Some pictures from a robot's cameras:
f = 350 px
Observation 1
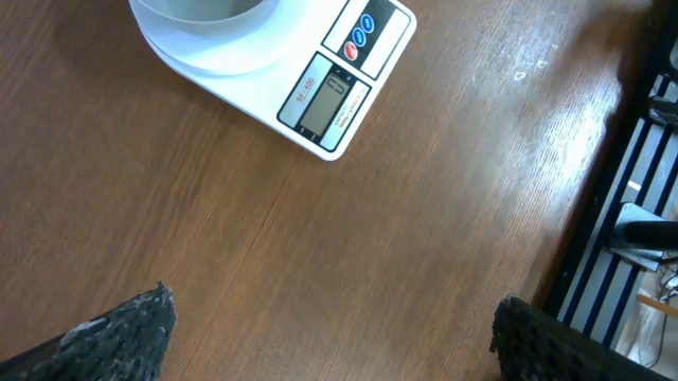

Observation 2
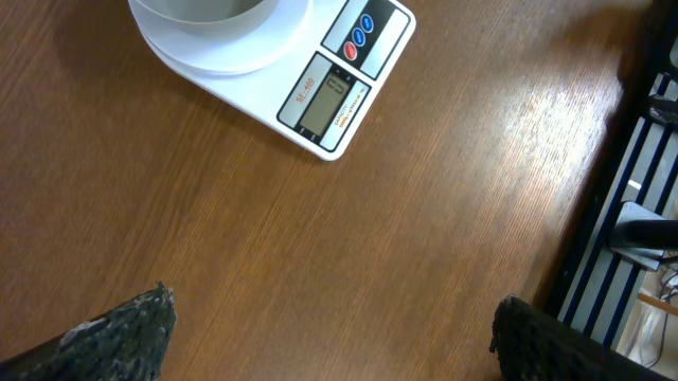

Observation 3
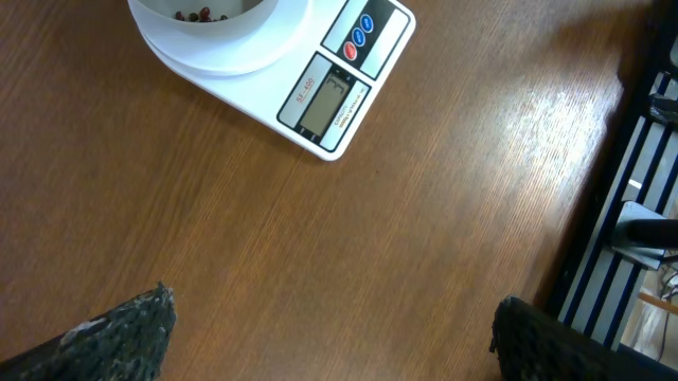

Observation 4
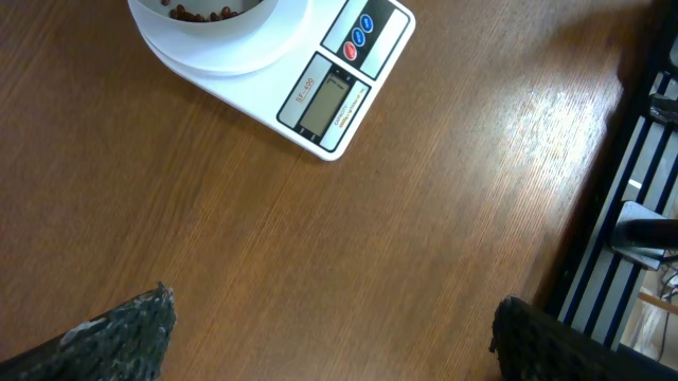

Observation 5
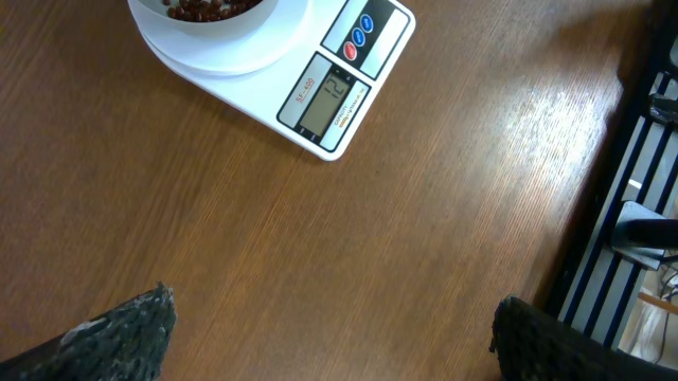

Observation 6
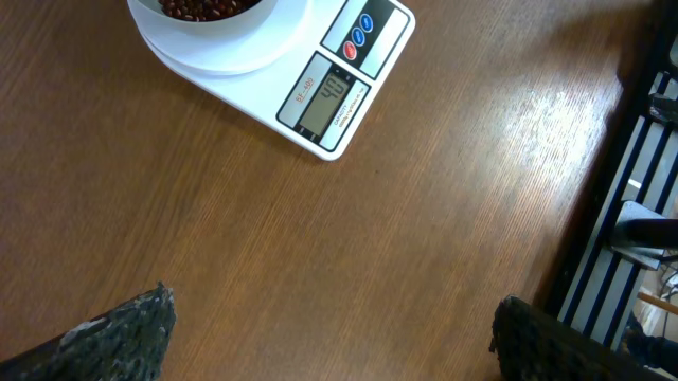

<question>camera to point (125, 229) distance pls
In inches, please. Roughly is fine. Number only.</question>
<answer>11</answer>
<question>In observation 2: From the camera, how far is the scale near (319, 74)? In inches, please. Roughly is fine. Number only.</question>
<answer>11</answer>
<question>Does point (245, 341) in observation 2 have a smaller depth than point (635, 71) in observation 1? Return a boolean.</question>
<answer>true</answer>
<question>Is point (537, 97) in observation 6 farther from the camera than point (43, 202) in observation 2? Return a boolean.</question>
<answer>true</answer>
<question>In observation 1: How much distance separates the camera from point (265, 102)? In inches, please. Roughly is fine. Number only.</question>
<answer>11</answer>
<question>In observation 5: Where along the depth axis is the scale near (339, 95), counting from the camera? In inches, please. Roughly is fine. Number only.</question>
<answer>11</answer>
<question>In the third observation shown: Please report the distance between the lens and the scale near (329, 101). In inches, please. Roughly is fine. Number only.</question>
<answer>11</answer>
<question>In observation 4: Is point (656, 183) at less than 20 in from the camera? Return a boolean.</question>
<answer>true</answer>
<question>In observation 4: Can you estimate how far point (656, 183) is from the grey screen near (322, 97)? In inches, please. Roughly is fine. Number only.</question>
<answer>12</answer>
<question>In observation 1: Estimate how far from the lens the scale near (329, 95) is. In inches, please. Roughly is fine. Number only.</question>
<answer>11</answer>
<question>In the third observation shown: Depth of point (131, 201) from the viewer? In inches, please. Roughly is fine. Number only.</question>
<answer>11</answer>
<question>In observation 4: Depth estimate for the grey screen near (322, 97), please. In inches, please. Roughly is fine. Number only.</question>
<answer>11</answer>
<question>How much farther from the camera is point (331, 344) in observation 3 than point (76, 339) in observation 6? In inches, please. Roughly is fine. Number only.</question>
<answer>9</answer>
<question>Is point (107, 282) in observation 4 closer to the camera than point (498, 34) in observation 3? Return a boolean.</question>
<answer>true</answer>
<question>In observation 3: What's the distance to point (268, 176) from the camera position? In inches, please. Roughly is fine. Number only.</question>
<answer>12</answer>
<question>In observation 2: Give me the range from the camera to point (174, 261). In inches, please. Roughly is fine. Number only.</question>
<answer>11</answer>
